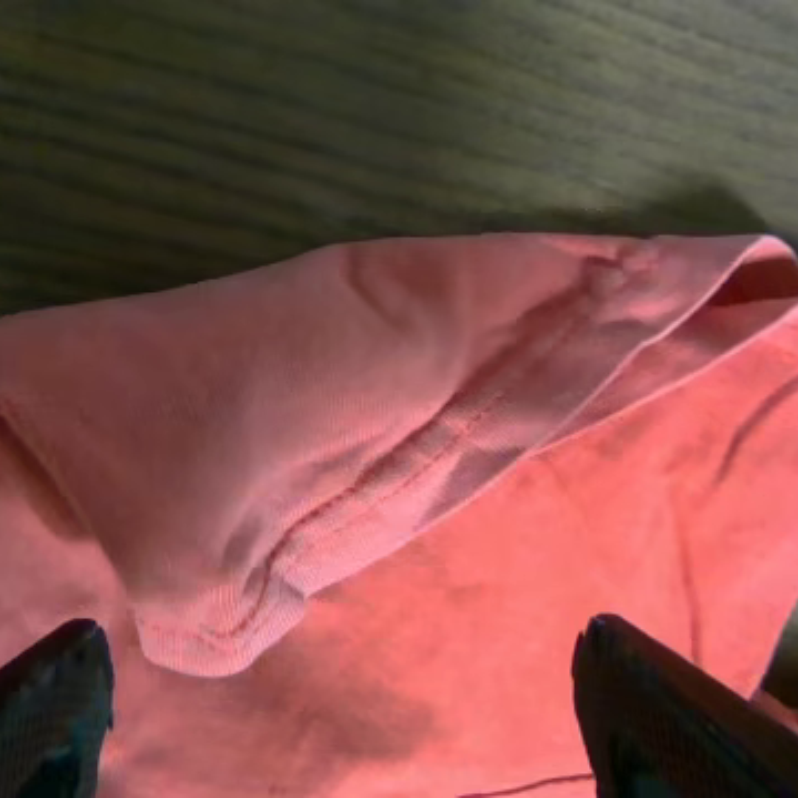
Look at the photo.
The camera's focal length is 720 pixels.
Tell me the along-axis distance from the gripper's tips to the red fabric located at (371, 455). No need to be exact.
Around 0.04 m to go.
